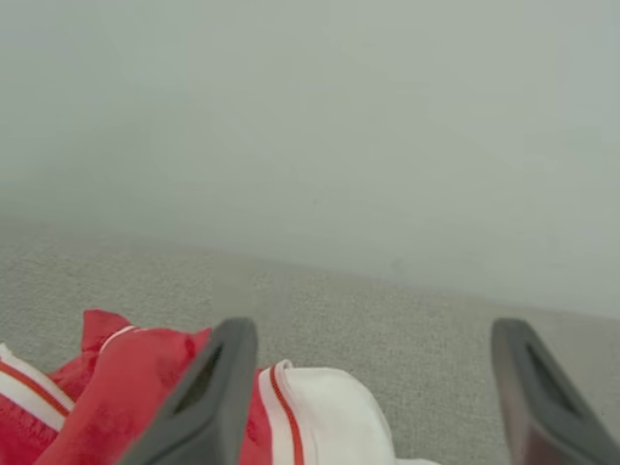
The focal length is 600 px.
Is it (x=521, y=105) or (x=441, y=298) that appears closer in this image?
(x=441, y=298)

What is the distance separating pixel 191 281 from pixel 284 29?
10.31 inches

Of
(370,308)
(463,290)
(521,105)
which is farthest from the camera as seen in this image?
(463,290)

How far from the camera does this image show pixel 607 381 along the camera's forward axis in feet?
1.07

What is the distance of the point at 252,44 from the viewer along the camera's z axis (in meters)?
0.55

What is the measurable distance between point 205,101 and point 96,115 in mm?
116

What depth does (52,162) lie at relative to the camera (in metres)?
0.65

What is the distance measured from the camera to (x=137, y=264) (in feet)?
1.33

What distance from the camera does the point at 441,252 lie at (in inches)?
23.35

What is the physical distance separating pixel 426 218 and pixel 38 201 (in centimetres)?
42.1

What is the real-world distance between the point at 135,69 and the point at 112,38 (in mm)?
33

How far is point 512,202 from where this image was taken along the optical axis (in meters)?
0.56

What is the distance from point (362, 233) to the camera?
60.3 centimetres

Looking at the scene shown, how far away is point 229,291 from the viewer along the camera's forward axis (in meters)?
0.38

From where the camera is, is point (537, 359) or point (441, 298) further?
point (441, 298)

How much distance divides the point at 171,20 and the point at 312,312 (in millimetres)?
330

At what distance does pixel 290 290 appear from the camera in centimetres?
39.2

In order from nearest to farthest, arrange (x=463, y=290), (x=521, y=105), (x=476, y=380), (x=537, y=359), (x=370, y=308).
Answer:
(x=537, y=359) < (x=476, y=380) < (x=370, y=308) < (x=521, y=105) < (x=463, y=290)

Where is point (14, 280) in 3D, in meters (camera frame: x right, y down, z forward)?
(-0.180, 0.030, 0.376)

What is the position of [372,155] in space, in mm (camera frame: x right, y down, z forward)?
(59, -72, 567)

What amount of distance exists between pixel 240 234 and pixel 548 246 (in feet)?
1.03

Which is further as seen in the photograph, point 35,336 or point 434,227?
point 434,227

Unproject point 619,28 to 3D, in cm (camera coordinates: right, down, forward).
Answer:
(25.0, -16.6, 47.7)
